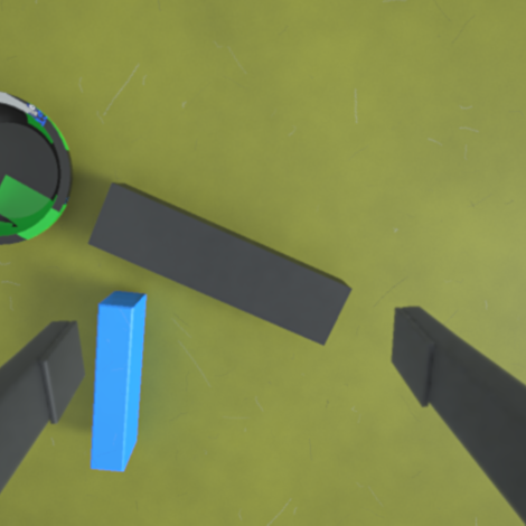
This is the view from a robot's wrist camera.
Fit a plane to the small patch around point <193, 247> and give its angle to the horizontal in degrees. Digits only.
0
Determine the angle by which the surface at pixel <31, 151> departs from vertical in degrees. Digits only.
90
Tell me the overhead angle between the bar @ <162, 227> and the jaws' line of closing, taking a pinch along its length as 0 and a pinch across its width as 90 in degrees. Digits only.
26
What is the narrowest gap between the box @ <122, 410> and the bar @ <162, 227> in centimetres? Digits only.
1.8
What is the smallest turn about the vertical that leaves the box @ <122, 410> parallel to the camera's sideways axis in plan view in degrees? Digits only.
84
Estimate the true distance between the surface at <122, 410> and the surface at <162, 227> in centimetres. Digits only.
9.1
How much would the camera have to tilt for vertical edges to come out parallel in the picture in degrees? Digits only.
80
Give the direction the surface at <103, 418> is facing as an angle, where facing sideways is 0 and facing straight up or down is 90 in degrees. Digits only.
90
